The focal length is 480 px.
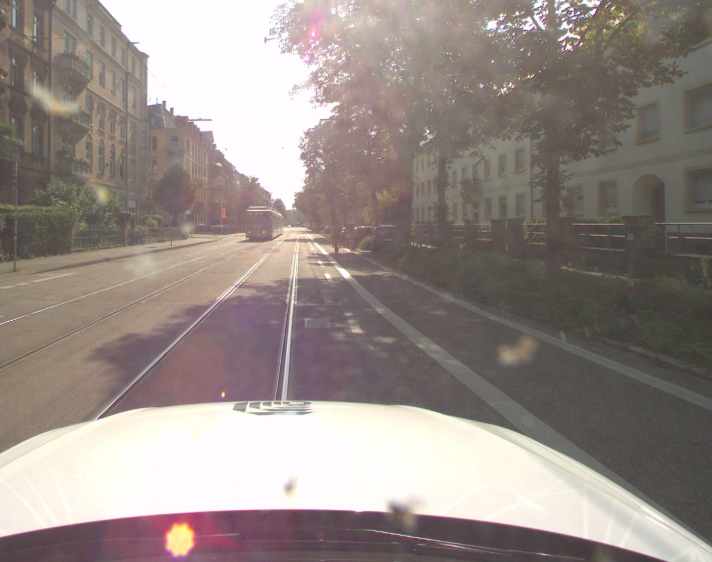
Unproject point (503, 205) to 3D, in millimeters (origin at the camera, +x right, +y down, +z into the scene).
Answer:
(10441, -5638, 37523)

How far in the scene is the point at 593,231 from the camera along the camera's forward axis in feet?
60.8

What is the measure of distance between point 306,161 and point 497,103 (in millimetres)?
47350

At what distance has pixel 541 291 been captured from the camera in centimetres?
937

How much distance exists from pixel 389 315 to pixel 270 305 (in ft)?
7.63

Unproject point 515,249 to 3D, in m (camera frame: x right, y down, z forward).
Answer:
(6.22, -1.35, 20.97)

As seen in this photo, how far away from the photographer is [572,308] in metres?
8.18

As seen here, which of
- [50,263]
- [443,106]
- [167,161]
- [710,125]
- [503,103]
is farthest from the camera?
[167,161]

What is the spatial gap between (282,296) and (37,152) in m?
27.4

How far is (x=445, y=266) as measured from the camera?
46.0ft

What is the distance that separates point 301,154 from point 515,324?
180 ft

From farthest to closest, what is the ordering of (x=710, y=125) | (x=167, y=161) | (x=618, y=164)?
(x=167, y=161) → (x=618, y=164) → (x=710, y=125)

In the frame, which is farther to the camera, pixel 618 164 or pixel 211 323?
pixel 618 164

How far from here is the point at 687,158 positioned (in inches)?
807

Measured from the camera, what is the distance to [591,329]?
730 centimetres

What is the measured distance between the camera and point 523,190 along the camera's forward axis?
3387 cm

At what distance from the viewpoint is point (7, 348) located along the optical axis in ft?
17.6

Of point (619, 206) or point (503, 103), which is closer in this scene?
point (503, 103)

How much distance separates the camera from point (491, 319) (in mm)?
8431

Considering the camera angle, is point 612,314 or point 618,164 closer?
point 612,314

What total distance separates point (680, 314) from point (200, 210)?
74.7m

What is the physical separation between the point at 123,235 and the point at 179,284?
19.5 meters

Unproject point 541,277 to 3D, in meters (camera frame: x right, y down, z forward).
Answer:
(3.38, -0.14, 9.94)
